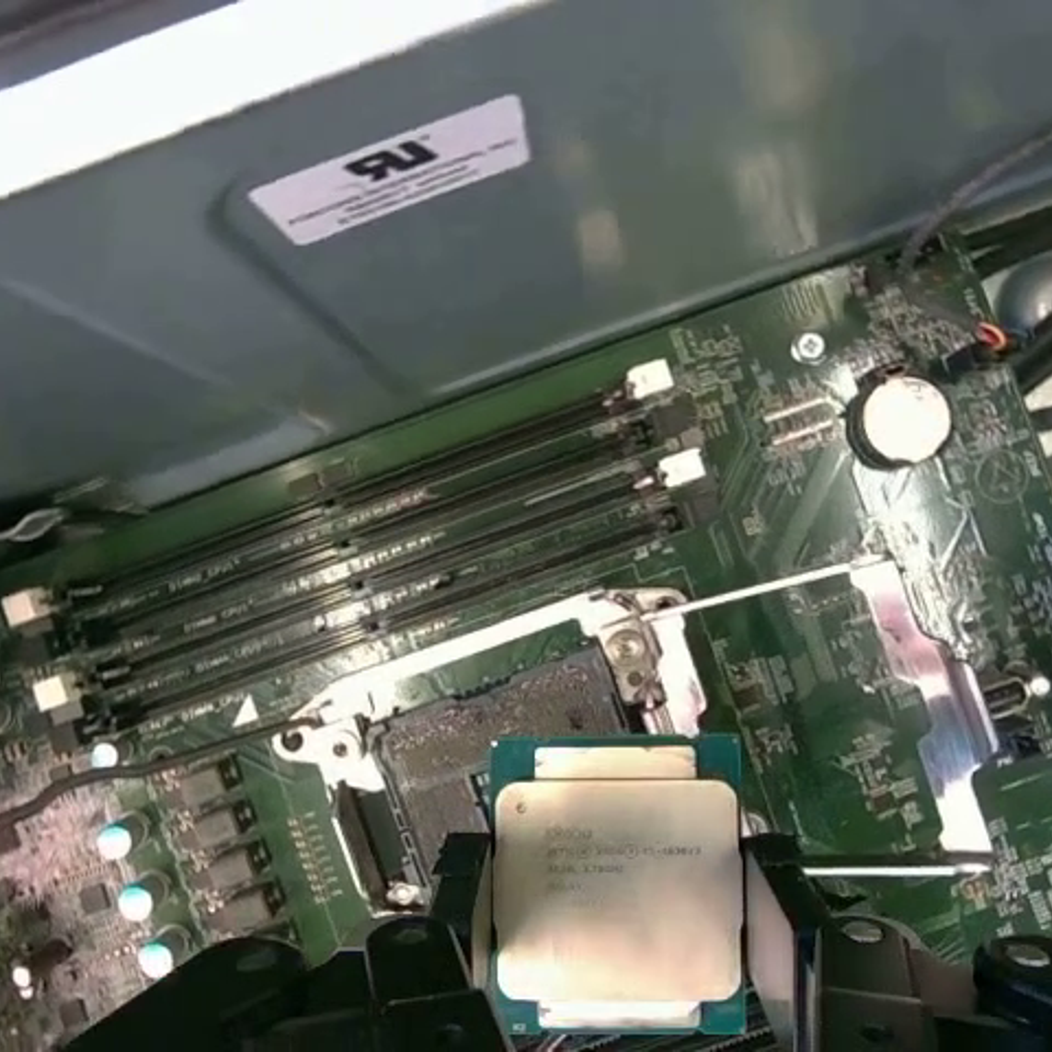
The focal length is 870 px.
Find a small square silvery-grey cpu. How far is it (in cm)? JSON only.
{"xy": [616, 877], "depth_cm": 15.1}
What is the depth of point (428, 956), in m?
0.11
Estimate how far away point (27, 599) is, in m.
0.19
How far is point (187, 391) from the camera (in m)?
0.14
